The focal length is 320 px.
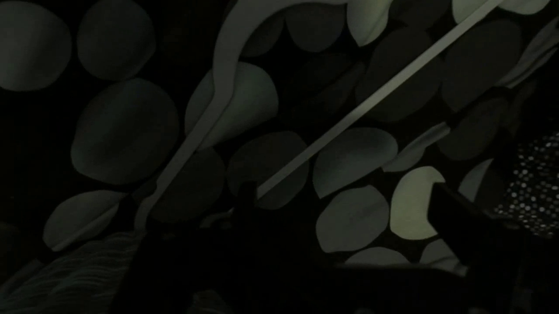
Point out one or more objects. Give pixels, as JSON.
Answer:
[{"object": "white coat hanger", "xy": [225, 76]}]

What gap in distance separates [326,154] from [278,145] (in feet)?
0.16

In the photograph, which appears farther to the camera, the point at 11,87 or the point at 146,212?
the point at 146,212

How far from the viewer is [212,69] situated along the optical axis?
24.7 cm

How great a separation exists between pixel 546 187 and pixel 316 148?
0.23 meters

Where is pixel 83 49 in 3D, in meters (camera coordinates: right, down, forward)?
(-0.134, -0.074, 0.216)

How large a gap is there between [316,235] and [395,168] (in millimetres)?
107

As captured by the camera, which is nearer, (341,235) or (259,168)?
(259,168)

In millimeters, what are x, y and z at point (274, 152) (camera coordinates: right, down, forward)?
(-6, -5, 289)

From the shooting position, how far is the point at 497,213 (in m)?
0.33

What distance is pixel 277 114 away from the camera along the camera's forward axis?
275mm

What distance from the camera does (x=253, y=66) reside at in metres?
0.26

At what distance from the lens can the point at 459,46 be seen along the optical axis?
0.953ft

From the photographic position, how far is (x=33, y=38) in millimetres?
206

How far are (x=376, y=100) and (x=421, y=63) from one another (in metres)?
0.05

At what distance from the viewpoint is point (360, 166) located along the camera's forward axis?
1.005 ft

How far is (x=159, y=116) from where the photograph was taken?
246mm

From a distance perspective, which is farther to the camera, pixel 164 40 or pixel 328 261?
pixel 328 261
